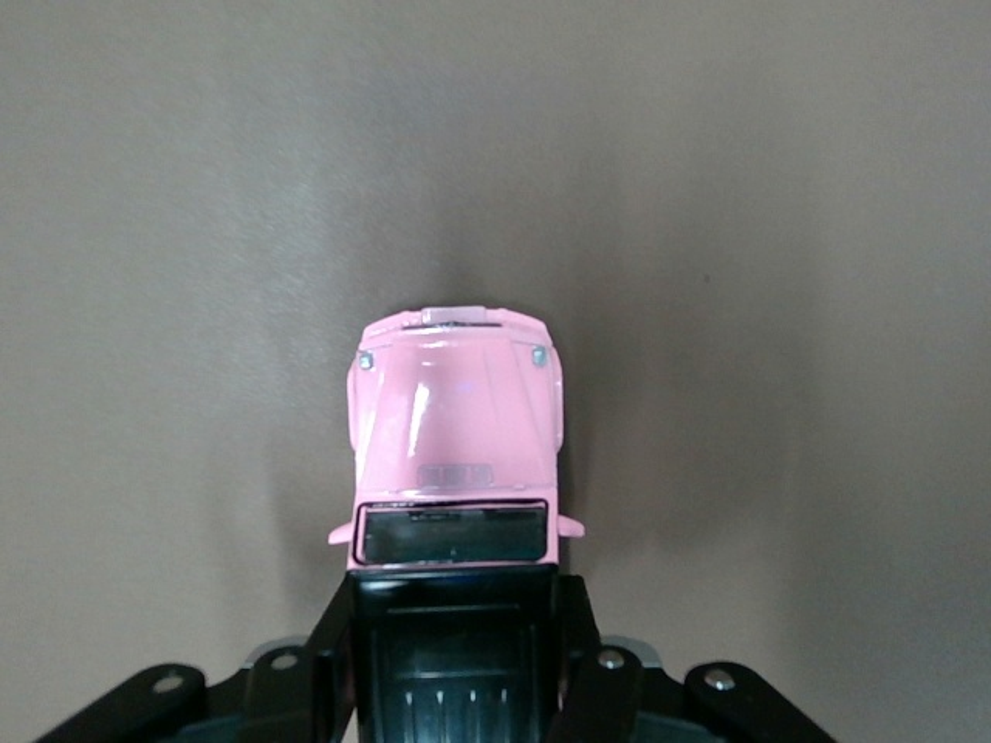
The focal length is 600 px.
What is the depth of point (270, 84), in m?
0.151
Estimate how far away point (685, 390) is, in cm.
16.8
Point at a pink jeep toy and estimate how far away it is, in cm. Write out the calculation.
Position in the image: (456, 401)
Opposite edges: (446, 309), (457, 565)
Apparent span = √((457 − 446)² + (565 − 309)²) = 256 px
True span ≈ 5.9 cm
Distance = focal length × true span / apparent span = 600 × 5.9 / 256 = 13.8 cm
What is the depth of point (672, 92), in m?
0.158
